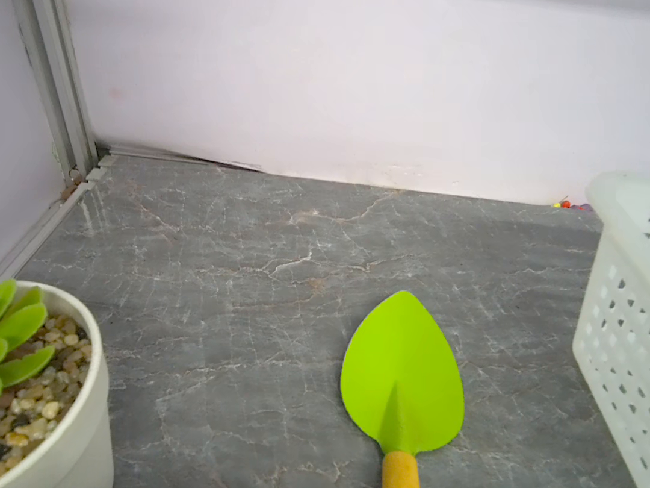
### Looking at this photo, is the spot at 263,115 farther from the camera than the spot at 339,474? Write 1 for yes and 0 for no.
1

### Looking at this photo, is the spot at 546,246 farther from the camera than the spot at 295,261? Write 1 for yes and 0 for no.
1

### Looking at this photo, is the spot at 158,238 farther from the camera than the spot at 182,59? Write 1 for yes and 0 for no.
0

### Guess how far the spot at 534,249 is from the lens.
~0.387 m

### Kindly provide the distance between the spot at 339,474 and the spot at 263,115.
~0.335 m

